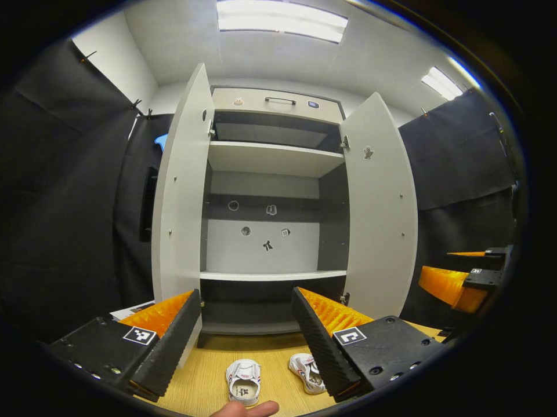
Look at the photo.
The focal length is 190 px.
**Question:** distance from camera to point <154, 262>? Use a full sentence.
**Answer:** Along the camera's viewing axis, point <154, 262> is 19.9 cm out.

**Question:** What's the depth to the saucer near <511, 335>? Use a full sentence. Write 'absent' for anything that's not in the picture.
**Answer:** absent

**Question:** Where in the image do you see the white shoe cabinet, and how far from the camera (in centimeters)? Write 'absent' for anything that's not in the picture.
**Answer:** <271, 160>, 64.5 cm

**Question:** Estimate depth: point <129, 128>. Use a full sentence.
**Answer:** The distance from the camera to point <129, 128> is 74.8 cm.

